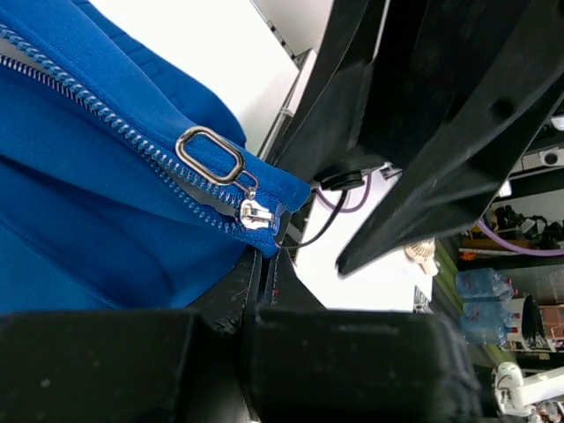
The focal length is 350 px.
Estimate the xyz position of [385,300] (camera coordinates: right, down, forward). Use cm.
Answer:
(19.9, 16.4, 66.5)

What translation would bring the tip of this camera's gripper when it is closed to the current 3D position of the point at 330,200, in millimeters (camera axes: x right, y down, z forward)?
(87, -41, 436)

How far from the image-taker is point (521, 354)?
3988 millimetres

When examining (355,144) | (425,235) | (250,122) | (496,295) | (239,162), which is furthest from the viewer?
(496,295)

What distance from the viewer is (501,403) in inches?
31.95

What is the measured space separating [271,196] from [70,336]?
100 millimetres

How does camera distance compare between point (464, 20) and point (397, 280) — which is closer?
point (464, 20)

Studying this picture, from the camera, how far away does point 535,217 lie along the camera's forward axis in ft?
12.131

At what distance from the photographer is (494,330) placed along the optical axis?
11.773ft

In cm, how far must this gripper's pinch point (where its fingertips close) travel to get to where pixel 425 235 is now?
7.1

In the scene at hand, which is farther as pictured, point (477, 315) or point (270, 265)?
point (477, 315)

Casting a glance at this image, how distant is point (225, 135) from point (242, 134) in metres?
0.025

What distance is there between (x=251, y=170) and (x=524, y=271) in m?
4.465

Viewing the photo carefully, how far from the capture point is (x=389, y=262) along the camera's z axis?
2.334 feet

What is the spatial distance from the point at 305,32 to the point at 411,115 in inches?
21.12

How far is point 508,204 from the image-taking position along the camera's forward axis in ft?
12.656

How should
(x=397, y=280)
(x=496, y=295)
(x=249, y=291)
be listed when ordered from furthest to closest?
(x=496, y=295) → (x=397, y=280) → (x=249, y=291)

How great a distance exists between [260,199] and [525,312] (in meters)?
4.603

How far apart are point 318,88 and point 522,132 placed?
0.275 feet

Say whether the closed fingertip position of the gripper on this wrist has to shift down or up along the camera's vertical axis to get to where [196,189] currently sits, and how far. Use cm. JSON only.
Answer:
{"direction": "up", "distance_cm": 2.6}

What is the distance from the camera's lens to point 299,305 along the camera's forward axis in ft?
0.274

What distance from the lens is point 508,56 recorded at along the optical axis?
0.380ft

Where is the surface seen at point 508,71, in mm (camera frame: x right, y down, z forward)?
(77, -49, 116)

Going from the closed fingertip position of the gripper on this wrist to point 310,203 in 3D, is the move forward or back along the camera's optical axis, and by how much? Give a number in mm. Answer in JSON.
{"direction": "forward", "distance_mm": 399}

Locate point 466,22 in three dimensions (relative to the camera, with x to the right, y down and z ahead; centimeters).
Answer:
(7.3, -7.6, 13.5)

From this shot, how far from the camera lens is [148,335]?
0.033 meters

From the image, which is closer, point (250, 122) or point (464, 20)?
point (464, 20)
